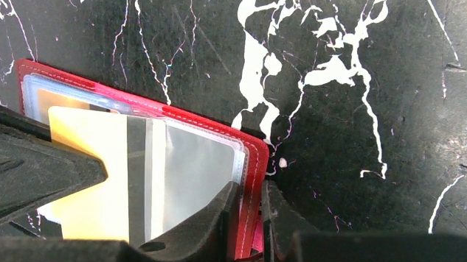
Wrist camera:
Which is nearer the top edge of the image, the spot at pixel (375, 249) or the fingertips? the fingertips
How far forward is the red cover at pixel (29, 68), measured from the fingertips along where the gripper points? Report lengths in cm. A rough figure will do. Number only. 7
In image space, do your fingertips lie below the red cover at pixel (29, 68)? yes
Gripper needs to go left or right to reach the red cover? left
